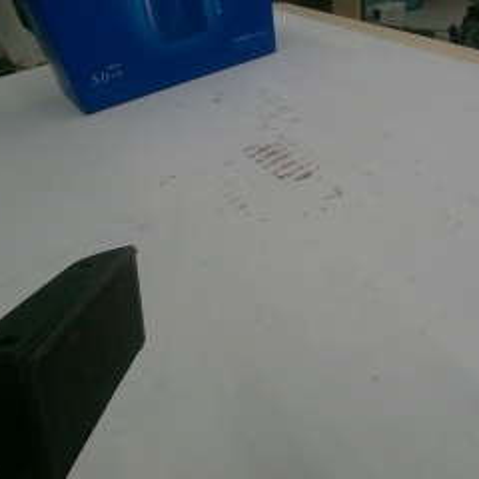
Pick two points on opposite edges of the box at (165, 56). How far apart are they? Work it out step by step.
Real size ≈ 26.1 cm
Edges: (48, 56), (260, 56)
Apparent size = 260 - 48 = 212 px
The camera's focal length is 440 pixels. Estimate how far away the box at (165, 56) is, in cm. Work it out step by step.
Distance = focal length · real size / apparent size = 440 · 26.1 / 212 = 54.2 cm
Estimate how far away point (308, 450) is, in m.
0.20
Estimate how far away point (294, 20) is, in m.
0.72
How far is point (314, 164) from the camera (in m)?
0.39
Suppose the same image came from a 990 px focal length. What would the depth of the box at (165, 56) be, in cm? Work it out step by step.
Distance = focal length · real size / apparent size = 990 · 26.1 / 212 = 121.9 cm
